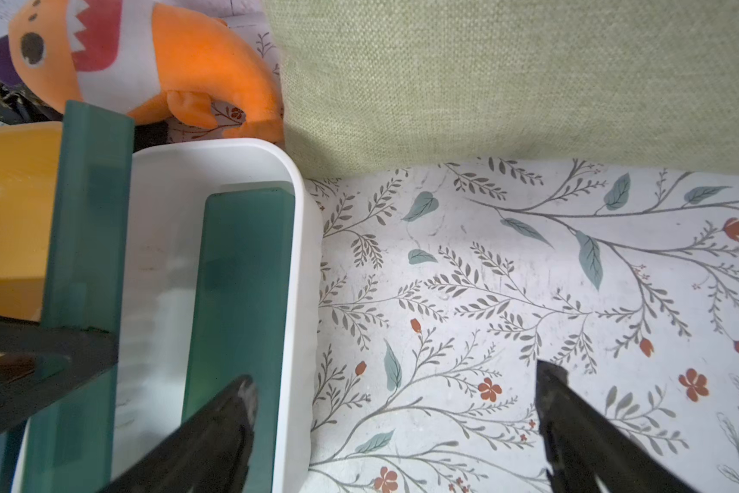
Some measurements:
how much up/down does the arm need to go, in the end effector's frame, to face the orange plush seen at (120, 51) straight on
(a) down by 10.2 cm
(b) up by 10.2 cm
(b)
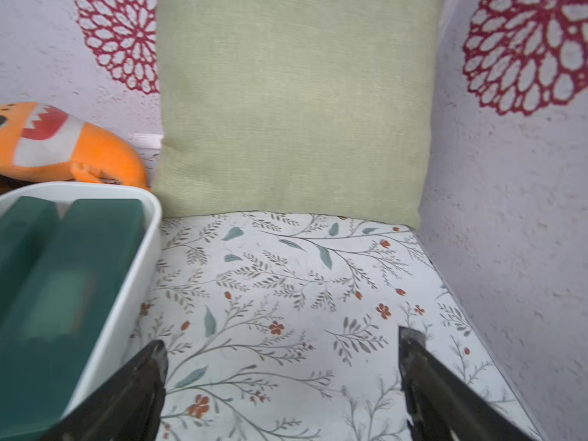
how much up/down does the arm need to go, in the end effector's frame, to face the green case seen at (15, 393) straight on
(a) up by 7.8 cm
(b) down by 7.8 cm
(b)
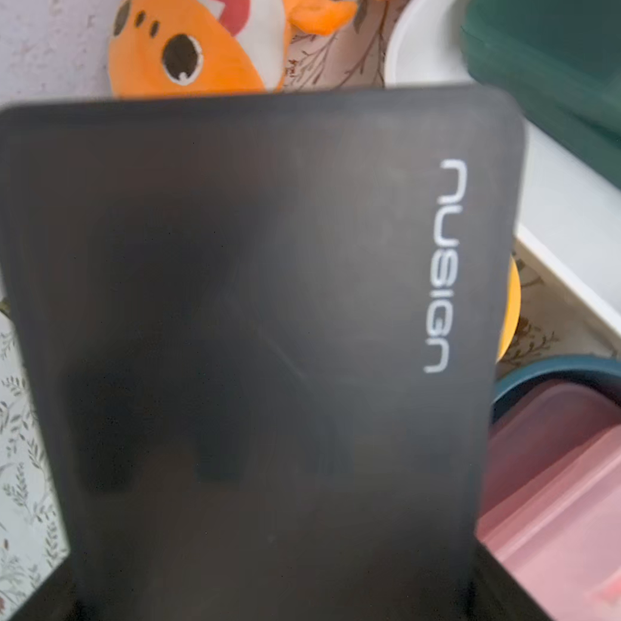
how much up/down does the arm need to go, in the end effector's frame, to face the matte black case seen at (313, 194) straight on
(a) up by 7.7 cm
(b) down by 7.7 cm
(a)
